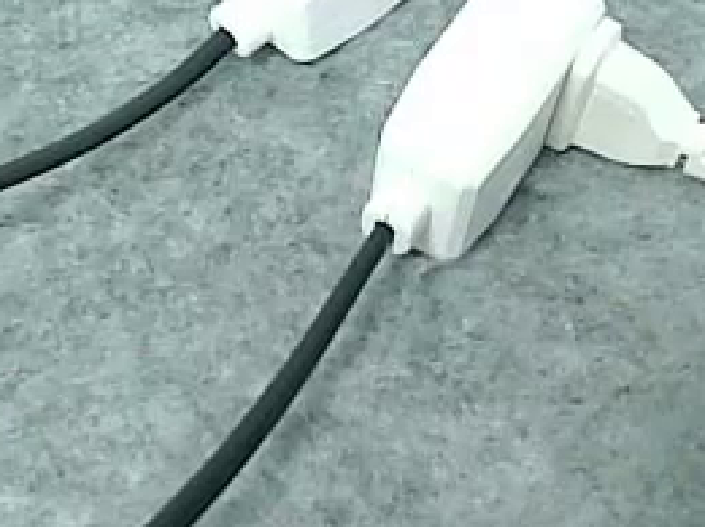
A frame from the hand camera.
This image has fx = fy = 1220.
Question: Looking at this photo, what's the depth of point [58, 185]?
Answer: 0.244 metres

Question: Looking at this photo, what's the depth of point [203, 236]?
Answer: 0.231 metres

Question: Looking at this photo, what's the depth of point [66, 441]?
Answer: 0.207 metres

Question: Looking at this photo, what's the depth of point [117, 517]?
Answer: 0.196 metres

